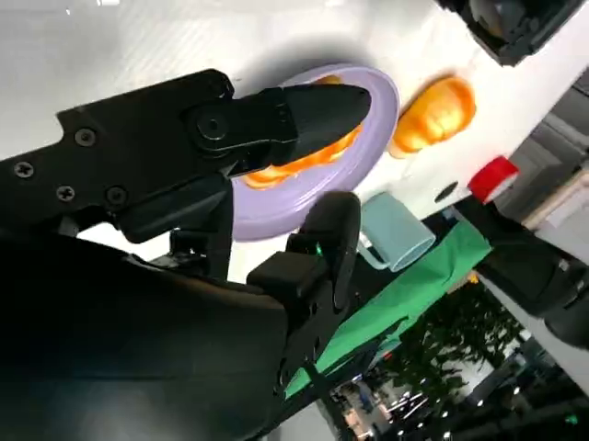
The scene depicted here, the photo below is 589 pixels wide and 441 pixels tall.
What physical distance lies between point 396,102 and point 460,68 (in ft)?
0.414

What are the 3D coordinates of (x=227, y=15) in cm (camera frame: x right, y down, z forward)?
(-3.7, -11.5, 19.7)

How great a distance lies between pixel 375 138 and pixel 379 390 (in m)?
4.761

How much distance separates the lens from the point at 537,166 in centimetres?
206.0

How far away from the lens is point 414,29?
0.293 m

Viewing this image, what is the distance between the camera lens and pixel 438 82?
364 mm

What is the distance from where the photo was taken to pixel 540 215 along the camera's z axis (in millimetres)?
1817

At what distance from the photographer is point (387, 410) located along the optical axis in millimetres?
4418

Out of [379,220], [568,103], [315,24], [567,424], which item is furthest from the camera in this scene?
[567,424]

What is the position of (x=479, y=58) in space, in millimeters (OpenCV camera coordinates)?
(199, -179, 385)

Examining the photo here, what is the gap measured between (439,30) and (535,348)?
4986mm

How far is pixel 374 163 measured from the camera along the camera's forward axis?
0.376 metres

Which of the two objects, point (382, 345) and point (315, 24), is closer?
point (315, 24)

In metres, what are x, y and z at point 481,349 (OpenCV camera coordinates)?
(2.109, 1.427, 4.038)

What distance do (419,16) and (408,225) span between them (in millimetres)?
277

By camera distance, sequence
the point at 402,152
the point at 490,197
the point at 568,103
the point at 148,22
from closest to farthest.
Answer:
the point at 148,22
the point at 402,152
the point at 490,197
the point at 568,103

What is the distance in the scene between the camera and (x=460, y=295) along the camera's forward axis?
4132 millimetres

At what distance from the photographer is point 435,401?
412.9 cm

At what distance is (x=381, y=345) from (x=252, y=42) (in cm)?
130.2

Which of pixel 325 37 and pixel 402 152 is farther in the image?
pixel 402 152

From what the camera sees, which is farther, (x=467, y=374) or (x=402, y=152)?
(x=467, y=374)

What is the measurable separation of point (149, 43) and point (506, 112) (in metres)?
0.549

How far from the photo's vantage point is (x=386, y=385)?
4461 millimetres
